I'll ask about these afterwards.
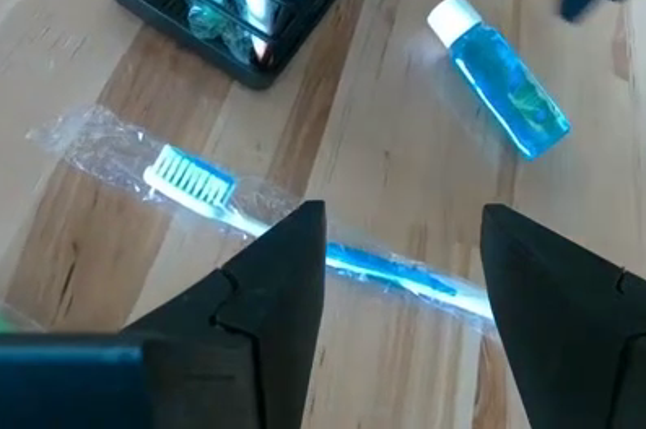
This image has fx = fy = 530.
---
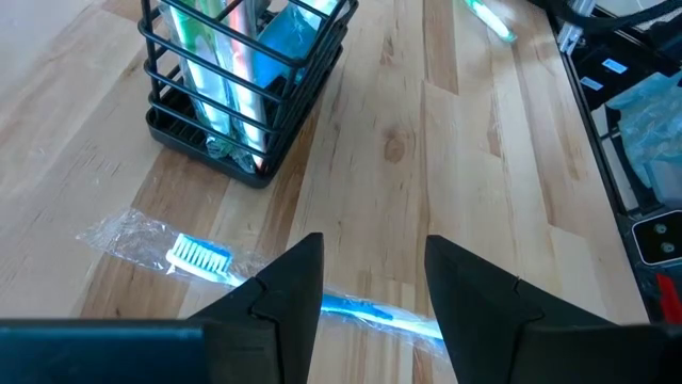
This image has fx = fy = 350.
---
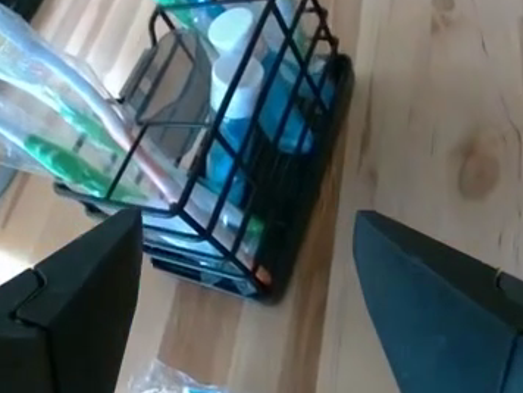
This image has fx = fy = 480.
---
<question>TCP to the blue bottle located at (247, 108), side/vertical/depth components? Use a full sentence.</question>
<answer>Using the gripper's own axes, the move from the fingertips to the blue bottle located at (247, 108) is 0.009 m to the right, 0.003 m up and 0.108 m forward.</answer>
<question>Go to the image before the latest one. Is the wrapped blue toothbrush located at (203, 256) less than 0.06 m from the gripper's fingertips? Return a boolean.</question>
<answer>false</answer>
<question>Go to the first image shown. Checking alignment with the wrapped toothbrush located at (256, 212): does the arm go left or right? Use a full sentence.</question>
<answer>Relative to the gripper, the wrapped toothbrush located at (256, 212) is on the left.</answer>
